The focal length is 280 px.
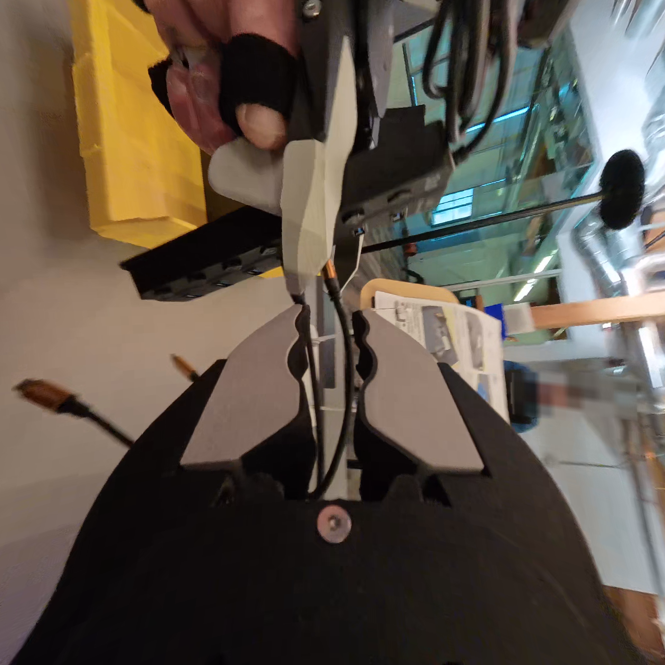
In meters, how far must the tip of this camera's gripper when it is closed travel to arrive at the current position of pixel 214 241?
0.068

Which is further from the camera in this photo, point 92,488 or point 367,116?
point 92,488

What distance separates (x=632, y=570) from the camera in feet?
10.883

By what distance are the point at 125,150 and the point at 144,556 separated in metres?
0.387

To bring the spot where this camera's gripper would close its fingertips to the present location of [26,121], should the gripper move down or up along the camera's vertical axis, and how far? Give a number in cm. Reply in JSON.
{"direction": "up", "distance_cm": 16.0}

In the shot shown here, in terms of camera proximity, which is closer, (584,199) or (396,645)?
(396,645)

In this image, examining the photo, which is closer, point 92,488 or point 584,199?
point 92,488

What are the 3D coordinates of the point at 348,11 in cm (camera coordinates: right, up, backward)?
(0.6, 11.4, -9.9)

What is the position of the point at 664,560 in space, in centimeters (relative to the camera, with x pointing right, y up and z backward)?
(364.2, -250.1, -306.4)

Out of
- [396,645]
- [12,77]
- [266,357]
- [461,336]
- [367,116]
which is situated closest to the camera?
[396,645]

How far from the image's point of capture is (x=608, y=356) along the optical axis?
10.721 ft

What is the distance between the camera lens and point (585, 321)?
2.341 metres

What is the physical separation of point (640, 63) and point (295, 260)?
4.439 meters

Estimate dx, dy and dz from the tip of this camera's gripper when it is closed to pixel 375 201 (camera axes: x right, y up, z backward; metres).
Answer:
(0.018, 0.047, 0.023)

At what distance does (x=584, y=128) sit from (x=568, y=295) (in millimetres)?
1943

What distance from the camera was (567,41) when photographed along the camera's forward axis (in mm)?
2945

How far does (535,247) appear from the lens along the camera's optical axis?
445.1cm

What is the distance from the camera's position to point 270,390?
0.081m

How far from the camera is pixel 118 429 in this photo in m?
0.260

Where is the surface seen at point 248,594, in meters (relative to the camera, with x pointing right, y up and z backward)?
(-0.012, -0.039, -0.041)

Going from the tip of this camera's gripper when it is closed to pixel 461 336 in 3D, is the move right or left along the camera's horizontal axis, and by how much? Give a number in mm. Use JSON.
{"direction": "right", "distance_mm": 265}

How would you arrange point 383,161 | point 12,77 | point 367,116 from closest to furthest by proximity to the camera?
point 383,161, point 367,116, point 12,77

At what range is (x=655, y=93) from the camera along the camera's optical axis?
2382 mm

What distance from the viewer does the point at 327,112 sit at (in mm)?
96

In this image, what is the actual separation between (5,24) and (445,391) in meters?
0.412

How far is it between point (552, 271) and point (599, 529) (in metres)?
3.299

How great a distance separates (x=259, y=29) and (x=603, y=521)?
540.9 centimetres
